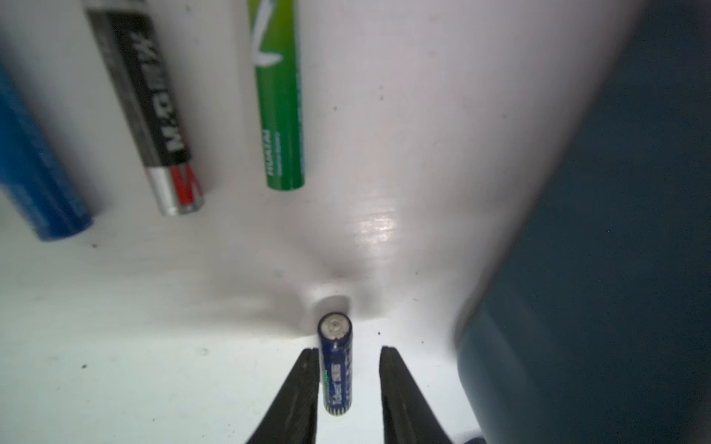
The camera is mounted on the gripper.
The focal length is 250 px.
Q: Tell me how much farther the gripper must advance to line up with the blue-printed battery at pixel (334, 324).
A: 0.2 in along the approach axis.
